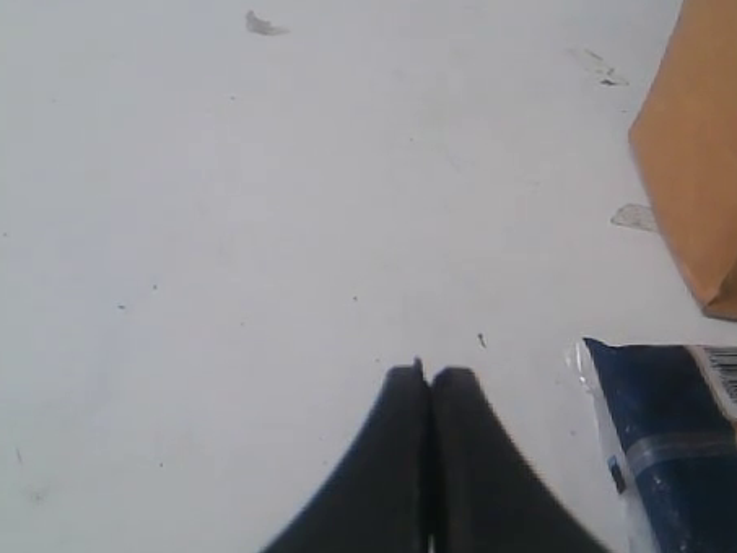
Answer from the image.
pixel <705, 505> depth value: 26.1cm
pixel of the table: <148, 182>
